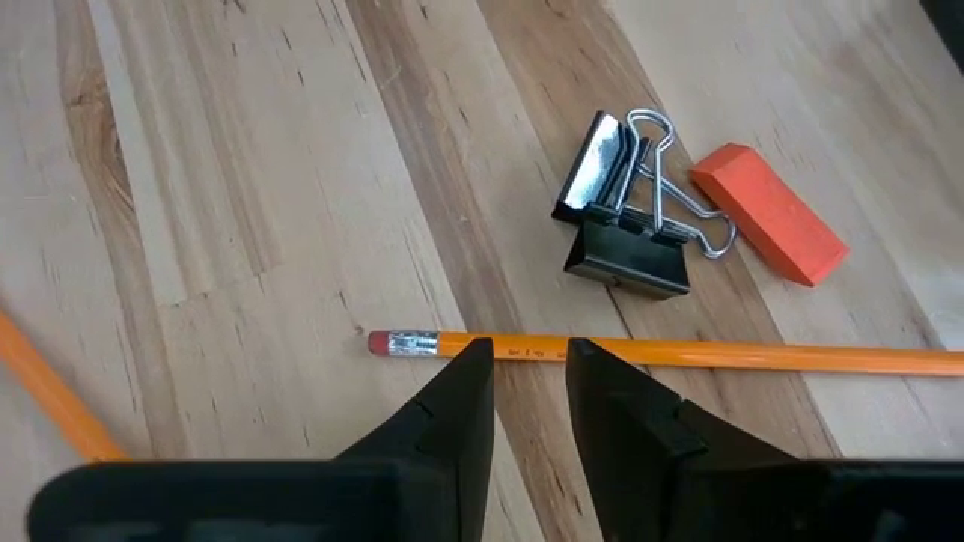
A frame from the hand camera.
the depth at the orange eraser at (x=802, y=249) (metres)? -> 0.146 m
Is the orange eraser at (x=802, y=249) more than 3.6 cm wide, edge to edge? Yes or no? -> no
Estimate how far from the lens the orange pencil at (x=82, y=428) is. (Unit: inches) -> 5.5 in
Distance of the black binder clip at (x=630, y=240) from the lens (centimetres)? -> 14.2 cm
